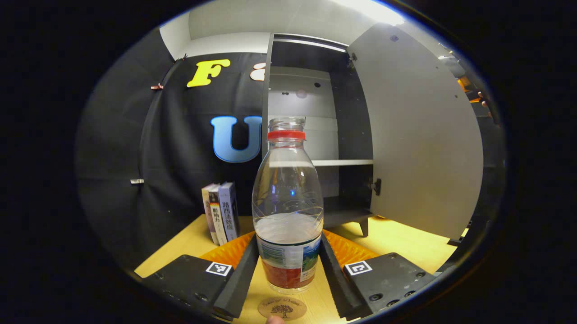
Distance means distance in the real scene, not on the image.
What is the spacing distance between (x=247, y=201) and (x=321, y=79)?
0.917 m

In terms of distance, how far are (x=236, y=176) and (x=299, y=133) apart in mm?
719

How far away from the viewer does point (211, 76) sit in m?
0.715

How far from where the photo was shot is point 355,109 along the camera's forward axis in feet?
1.677

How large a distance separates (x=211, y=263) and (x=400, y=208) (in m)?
0.427

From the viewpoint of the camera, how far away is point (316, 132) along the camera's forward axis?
2.229 ft

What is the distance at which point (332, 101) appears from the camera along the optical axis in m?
0.708

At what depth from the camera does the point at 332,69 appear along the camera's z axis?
0.642 metres

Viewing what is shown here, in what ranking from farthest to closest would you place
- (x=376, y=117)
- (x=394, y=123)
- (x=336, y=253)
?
(x=376, y=117) → (x=394, y=123) → (x=336, y=253)

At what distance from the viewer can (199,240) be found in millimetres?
423

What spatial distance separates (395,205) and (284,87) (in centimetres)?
75.7

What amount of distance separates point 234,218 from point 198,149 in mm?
516

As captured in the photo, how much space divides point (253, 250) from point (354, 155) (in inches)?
22.26

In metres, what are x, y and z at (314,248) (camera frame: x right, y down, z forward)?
(0.023, 0.080, 0.100)

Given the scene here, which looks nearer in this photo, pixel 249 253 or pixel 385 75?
pixel 249 253

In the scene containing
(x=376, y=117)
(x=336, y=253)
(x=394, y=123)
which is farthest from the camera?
(x=376, y=117)

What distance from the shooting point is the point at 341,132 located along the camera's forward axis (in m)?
0.661

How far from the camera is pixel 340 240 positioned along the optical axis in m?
0.106

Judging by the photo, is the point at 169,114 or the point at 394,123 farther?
the point at 169,114

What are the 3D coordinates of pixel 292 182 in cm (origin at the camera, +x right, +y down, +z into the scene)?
(0.4, 1.5, 9.9)

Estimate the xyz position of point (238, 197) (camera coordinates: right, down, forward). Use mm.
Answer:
(-276, 215, 761)

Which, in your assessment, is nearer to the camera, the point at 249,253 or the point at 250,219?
the point at 249,253

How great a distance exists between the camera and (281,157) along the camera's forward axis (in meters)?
0.105
